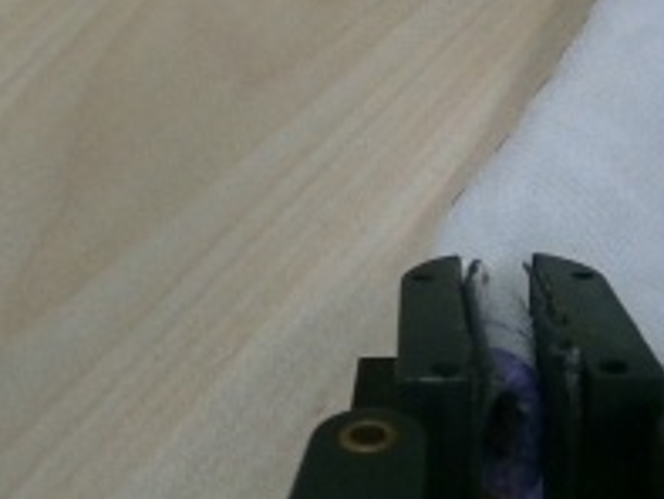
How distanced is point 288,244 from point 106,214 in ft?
0.100

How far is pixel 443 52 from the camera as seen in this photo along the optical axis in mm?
136

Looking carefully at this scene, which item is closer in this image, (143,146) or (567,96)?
(567,96)

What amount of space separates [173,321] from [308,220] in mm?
27

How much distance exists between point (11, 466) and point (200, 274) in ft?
0.125

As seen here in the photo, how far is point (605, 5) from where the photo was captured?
0.399 feet

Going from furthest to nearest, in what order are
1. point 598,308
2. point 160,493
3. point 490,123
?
point 490,123 > point 160,493 > point 598,308

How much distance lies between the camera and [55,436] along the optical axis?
11.2 centimetres

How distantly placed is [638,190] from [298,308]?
5.5 cm

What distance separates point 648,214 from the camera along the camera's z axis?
0.102m

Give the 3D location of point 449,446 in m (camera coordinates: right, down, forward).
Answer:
(0.012, 0.020, 0.072)

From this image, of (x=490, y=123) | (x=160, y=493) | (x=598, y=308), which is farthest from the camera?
(x=490, y=123)

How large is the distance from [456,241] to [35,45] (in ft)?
0.292

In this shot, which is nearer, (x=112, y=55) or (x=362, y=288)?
(x=362, y=288)

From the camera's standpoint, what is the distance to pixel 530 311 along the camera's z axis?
0.303ft

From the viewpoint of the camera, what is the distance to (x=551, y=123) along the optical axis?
0.108 meters

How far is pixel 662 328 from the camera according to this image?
9.4 centimetres

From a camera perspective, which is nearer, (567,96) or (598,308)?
(598,308)

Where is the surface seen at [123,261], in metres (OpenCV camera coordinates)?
(-0.033, 0.002, 0.123)

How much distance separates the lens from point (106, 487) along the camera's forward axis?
0.109 m

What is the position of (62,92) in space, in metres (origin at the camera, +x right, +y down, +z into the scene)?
(-0.047, -0.028, 0.137)

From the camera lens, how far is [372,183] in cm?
12.6
